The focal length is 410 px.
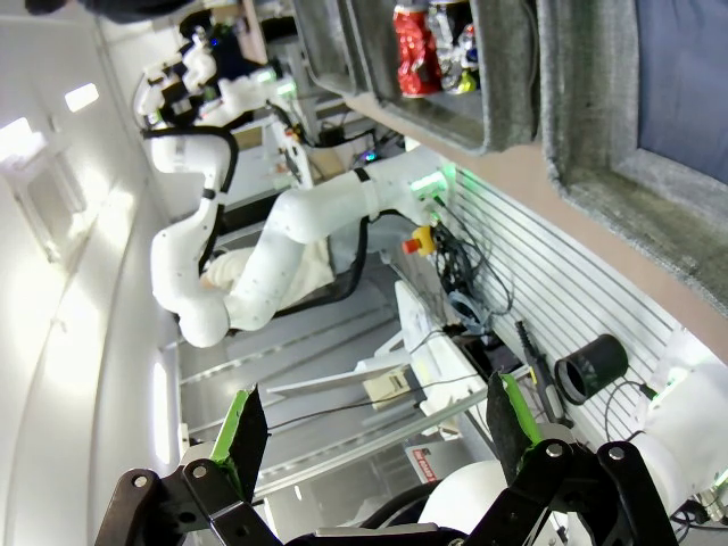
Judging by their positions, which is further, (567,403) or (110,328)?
(110,328)

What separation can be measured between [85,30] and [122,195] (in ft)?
6.904

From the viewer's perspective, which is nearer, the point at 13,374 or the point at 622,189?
the point at 622,189

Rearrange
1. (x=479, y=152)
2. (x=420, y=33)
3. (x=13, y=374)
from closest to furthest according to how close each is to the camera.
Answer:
1. (x=479, y=152)
2. (x=420, y=33)
3. (x=13, y=374)

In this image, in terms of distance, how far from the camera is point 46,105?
2.375 metres

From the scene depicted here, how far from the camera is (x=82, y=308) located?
231.3cm

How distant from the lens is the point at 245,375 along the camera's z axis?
362.3 cm

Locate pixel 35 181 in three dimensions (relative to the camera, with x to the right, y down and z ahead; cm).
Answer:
(-219.8, -68.6, 210.9)

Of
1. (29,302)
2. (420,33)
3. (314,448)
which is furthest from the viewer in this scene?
(314,448)

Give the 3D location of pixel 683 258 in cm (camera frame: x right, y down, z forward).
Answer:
(19.2, -1.5, 19.5)

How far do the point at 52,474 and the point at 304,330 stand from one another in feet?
9.057

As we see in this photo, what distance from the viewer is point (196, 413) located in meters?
3.341

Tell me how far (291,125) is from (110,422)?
213.3 centimetres

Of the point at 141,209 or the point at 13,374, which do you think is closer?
the point at 13,374

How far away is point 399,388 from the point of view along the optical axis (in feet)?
8.606

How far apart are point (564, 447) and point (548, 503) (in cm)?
1.8

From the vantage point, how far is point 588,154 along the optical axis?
293mm

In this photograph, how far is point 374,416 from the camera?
3.350 m

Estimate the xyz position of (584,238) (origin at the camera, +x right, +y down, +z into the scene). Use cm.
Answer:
(23.0, -4.7, 38.6)

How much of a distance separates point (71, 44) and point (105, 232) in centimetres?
216.7

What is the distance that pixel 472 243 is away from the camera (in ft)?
3.072

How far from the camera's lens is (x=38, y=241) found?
2005 mm

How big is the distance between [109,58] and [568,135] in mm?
5034
